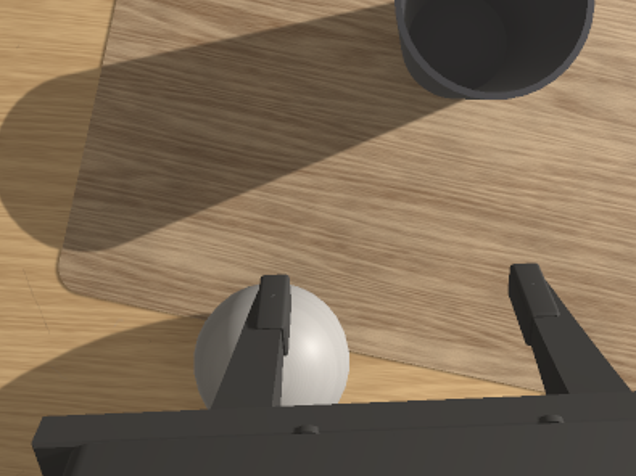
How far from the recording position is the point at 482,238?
1.296 ft

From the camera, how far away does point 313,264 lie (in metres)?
0.396

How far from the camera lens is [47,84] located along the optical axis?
39.2 centimetres

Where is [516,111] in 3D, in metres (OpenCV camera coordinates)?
(0.106, -0.068, 0.392)

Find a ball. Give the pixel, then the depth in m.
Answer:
(305, 364), 0.328 m

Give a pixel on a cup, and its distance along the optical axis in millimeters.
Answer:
[491, 2], 381 millimeters

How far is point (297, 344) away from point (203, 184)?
112 mm

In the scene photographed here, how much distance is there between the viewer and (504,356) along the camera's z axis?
39.8 centimetres

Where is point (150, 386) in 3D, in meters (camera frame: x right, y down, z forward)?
(-0.088, 0.078, 0.400)

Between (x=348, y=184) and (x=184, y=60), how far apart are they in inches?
4.30

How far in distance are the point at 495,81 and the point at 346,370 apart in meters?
0.164

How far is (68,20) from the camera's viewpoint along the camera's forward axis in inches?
15.37

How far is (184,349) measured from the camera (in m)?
0.399

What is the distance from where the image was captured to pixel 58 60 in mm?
391

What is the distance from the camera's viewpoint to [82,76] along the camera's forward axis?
0.392 m
